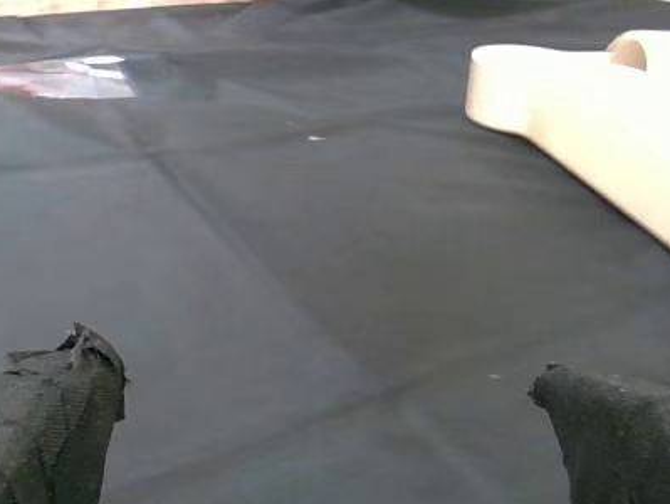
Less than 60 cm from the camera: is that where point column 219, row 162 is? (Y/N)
Y.
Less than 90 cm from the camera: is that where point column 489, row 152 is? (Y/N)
Y.
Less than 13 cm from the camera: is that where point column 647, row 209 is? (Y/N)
N.
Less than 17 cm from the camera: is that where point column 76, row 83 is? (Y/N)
N.
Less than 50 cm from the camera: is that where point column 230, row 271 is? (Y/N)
Y.
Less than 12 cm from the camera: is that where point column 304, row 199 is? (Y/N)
N.
